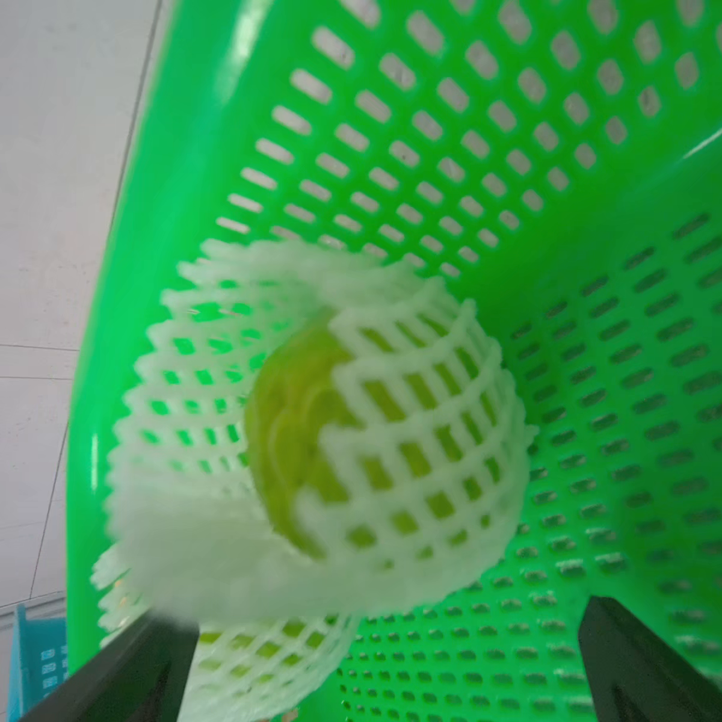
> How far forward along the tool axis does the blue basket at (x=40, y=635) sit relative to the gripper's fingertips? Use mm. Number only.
156
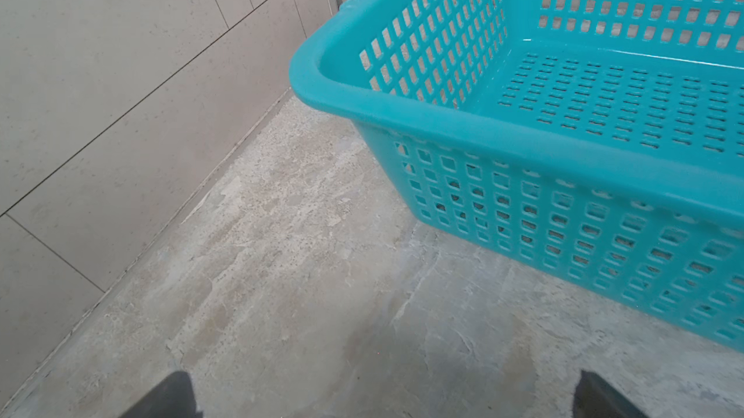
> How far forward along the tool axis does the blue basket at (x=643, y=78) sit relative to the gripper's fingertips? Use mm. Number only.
206
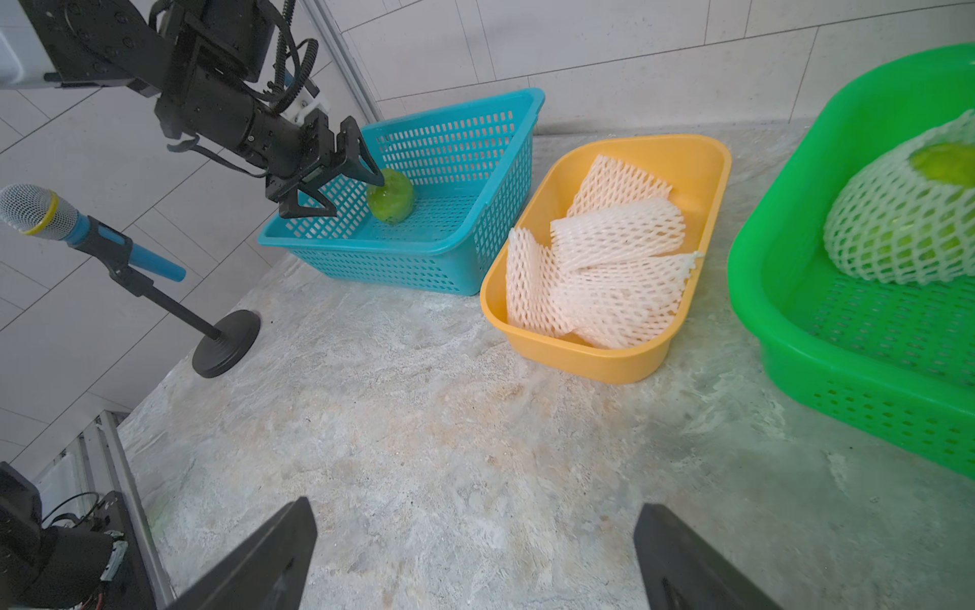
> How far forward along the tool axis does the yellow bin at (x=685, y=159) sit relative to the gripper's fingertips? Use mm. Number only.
305
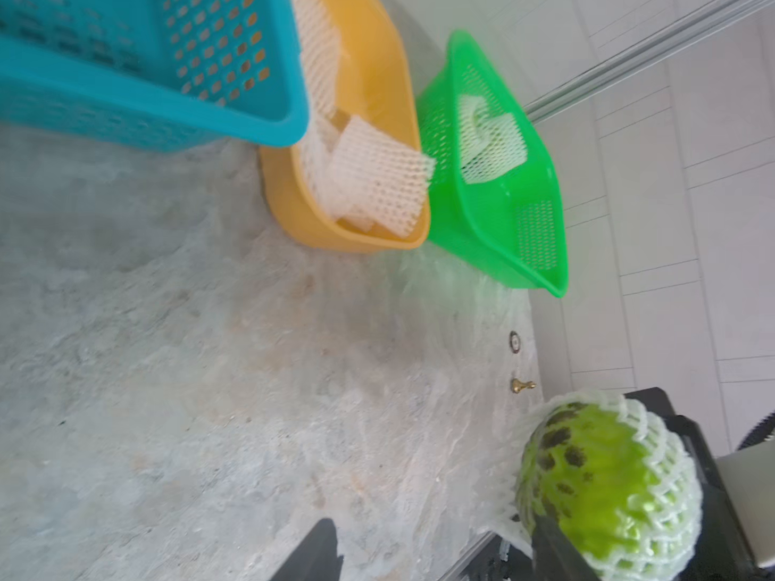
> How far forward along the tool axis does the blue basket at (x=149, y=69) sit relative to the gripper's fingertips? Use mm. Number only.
223
